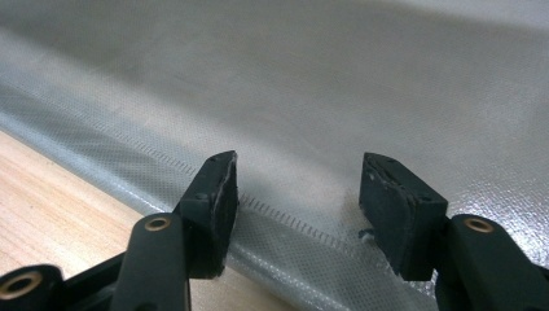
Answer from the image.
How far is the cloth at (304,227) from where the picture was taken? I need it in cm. The range from the camera to the cloth at (304,227) is 9.5 cm.
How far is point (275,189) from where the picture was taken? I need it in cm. The range from the camera to point (275,189) is 10.5 cm.
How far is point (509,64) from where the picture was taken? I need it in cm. The range from the camera to point (509,64) is 15.9 cm.
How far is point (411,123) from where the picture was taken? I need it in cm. The range from the camera to point (411,123) is 12.6 cm.
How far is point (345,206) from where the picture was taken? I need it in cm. The range from the camera to point (345,206) is 9.9 cm.
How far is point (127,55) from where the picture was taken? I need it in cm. The range from the camera to point (127,55) is 18.1 cm.
